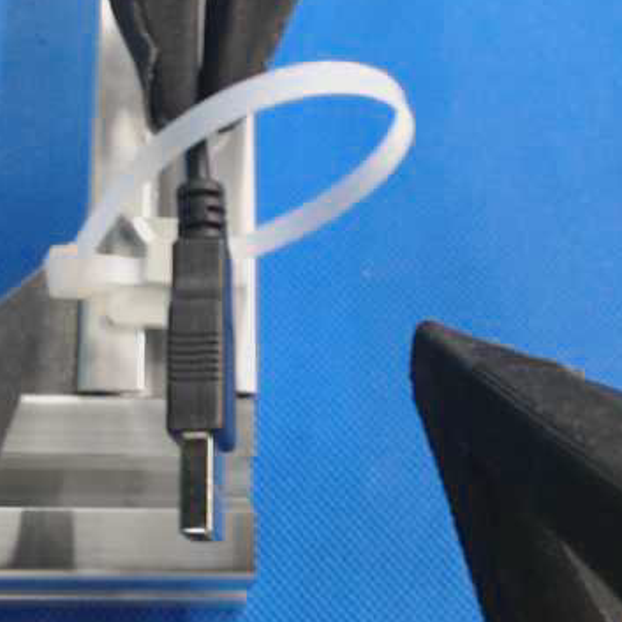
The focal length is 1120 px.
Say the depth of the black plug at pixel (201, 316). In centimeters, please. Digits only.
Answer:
16.4
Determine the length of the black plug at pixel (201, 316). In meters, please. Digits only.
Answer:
0.055
